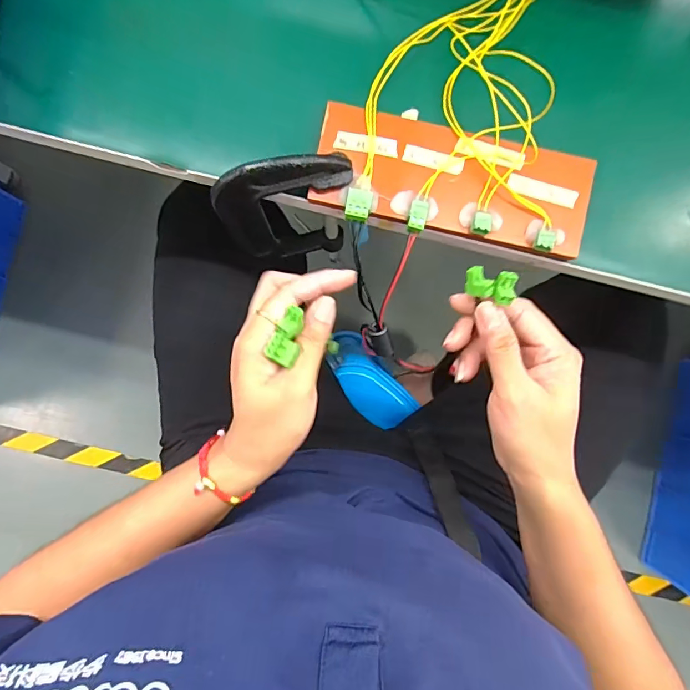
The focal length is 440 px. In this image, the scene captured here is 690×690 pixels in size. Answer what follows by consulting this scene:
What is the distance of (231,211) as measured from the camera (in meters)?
0.329

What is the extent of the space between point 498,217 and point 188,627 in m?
0.303

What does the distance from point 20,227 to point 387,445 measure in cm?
105.1

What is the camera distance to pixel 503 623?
229 mm

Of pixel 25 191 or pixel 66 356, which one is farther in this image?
pixel 66 356

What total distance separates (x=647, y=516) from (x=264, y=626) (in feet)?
3.851

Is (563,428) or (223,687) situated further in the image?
(563,428)

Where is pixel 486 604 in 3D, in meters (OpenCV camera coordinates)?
(0.075, 0.138, 0.235)

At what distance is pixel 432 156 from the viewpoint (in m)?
0.314

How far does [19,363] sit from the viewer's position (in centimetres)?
107.6

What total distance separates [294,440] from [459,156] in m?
0.230

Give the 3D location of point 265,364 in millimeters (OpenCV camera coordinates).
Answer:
(-51, 13, 284)

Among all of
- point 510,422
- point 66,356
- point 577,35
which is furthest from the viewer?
point 66,356

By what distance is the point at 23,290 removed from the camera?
1.047 metres

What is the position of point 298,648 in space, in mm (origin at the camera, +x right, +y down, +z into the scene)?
(-21, 135, 197)

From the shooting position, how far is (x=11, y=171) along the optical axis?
3.247 ft

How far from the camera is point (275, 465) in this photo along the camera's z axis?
302 millimetres

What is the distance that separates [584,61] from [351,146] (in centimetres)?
29.6

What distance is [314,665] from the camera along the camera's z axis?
0.193m

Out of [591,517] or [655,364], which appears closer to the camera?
[591,517]

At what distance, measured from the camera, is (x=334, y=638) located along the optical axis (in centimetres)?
20.6

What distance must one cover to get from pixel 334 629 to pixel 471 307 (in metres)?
0.208

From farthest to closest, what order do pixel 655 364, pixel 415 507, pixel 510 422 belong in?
pixel 655 364, pixel 415 507, pixel 510 422
